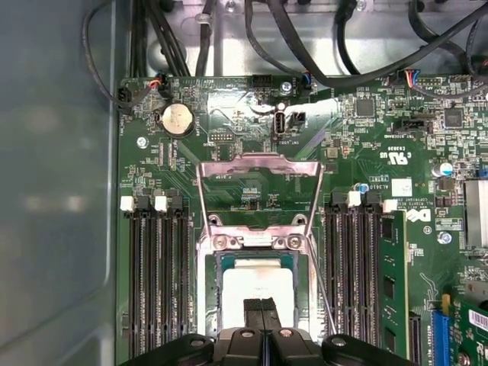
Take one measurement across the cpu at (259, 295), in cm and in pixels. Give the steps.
Actual size ~ 4.4 cm
Endpoints: (222, 297), (293, 295)
Size in the image = sqrt((293 - 222)**2 + (297 - 295)**2) = 71 px
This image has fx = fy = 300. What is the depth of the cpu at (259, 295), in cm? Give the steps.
Depth = focal length * actual size / size in the image = 300 * 4.4 / 71 = 18.6 cm
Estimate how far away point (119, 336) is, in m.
0.190
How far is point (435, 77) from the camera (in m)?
0.200
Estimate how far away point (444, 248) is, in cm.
19.2
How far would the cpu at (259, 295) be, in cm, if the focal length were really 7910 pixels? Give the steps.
Depth = focal length * actual size / size in the image = 7910 * 4.4 / 71 = 490.2 cm
